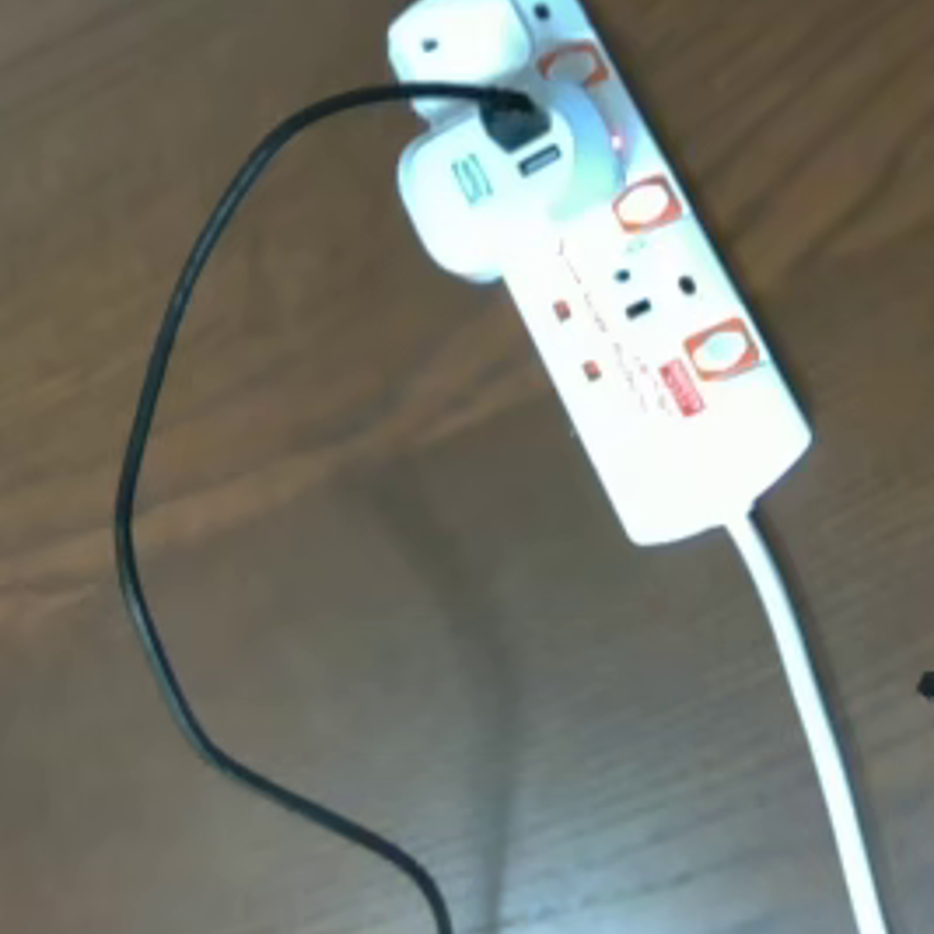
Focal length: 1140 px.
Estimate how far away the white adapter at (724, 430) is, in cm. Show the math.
Actual size ~ 6.4 cm
Opposite edges: (611, 493), (789, 395)
Size in the image = sqrt((789 - 611)**2 + (493 - 395)**2) = 203 px
Distance = focal length * actual size / size in the image = 1140 * 6.4 / 203 = 35.9 cm
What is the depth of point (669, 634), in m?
0.379
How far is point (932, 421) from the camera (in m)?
0.362
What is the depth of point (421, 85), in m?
0.399
